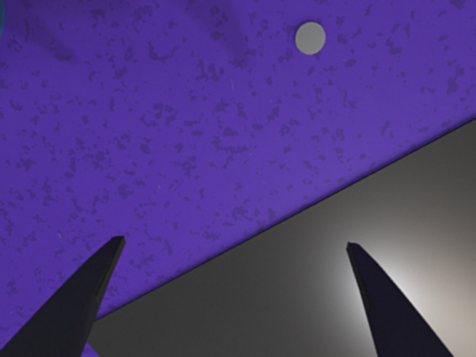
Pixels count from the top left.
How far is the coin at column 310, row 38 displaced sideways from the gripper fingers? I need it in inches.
Roughly 1.7 inches right.
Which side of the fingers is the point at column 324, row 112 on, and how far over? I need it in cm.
Roughly 5.7 centimeters right for the point at column 324, row 112.
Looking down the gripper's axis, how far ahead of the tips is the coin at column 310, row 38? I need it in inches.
4.5 inches from the fingertips.
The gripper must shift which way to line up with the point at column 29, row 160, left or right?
left
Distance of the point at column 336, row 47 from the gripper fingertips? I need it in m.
The fingertips are 0.143 meters from the point at column 336, row 47.
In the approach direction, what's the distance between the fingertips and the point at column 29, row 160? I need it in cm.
9.4 centimeters from the fingertips.
